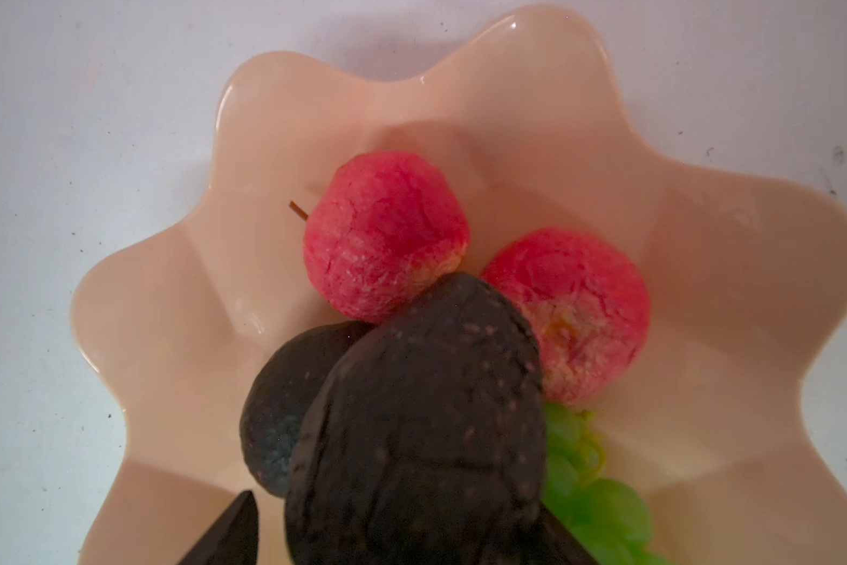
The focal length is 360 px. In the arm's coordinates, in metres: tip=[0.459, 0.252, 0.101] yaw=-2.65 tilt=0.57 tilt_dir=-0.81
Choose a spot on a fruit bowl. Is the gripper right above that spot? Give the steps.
Fruit bowl: pixel (750, 253)
Spot straight below the gripper: (376, 509)
Offset right in the image ≈ 0.109 m
Offset up in the image ≈ 0.064 m
Image right, in the arm's axes = (cos(yaw), sin(yaw)) = (cos(-2.65), sin(-2.65)) = (-0.882, -0.472)
Image up, in the arm's axes = (-sin(yaw), cos(yaw)) = (0.472, -0.882)
Move = offset right × image right + offset up × image up = 0.109 × (-0.882, -0.472) + 0.064 × (0.472, -0.882) = (-0.066, -0.108) m
New position = tip + move = (0.459, 0.252) + (-0.066, -0.108) = (0.393, 0.144) m
Length of the move = √((-0.066)² + (-0.108)²) = 0.127 m
Lined up (within 0.02 m)? 0.127 ≥ 0.02, so no
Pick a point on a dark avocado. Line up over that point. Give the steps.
Dark avocado: pixel (418, 460)
Spot straight below the gripper: (376, 509)
Offset right in the image ≈ 0.013 m
Offset up in the image ≈ 0.019 m
Image right, in the arm's axes = (cos(yaw), sin(yaw)) = (cos(-2.65), sin(-2.65)) = (-0.882, -0.472)
Image up, in the arm's axes = (-sin(yaw), cos(yaw)) = (0.472, -0.882)
Move = offset right × image right + offset up × image up = 0.013 × (-0.882, -0.472) + 0.019 × (0.472, -0.882) = (-0.002, -0.023) m
New position = tip + move = (0.459, 0.252) + (-0.002, -0.023) = (0.457, 0.229) m
Length of the move = √((-0.002)² + (-0.023)²) = 0.023 m
Lined up to begin with (within 0.02 m)? 0.023 ≥ 0.02, so no
